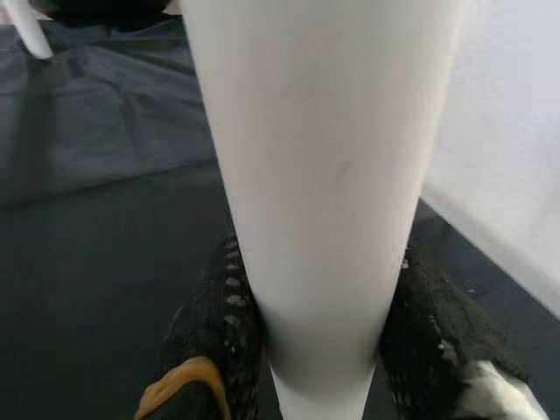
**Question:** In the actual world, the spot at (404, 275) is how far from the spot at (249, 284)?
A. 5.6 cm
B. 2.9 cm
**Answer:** B. 2.9 cm

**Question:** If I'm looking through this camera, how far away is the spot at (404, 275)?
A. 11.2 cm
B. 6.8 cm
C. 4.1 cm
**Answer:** B. 6.8 cm

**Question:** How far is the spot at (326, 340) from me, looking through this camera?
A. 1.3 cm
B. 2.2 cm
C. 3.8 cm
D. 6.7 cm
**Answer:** D. 6.7 cm

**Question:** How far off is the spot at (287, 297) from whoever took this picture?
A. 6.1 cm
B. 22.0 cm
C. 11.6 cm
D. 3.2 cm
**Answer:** A. 6.1 cm

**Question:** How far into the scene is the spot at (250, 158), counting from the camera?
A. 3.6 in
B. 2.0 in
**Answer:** B. 2.0 in

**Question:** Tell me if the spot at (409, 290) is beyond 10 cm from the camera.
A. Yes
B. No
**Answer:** B. No

